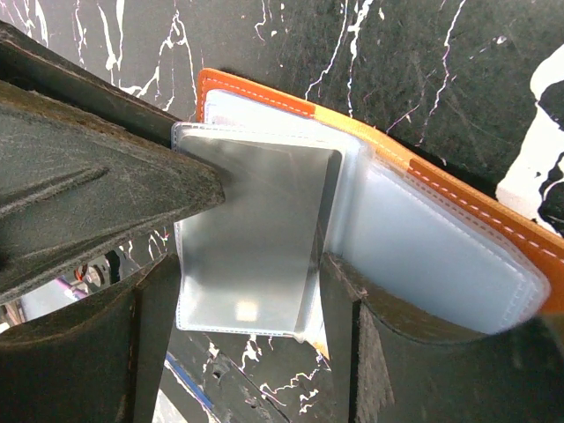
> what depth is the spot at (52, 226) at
Approx. 10.7 cm.
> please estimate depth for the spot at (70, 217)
Approx. 10.7 cm.
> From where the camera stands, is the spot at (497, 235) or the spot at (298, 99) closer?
The spot at (497, 235).
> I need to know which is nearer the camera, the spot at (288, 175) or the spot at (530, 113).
The spot at (530, 113).
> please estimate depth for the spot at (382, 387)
Approx. 7.2 cm.
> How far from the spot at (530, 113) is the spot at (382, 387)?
Approx. 7.6 cm.
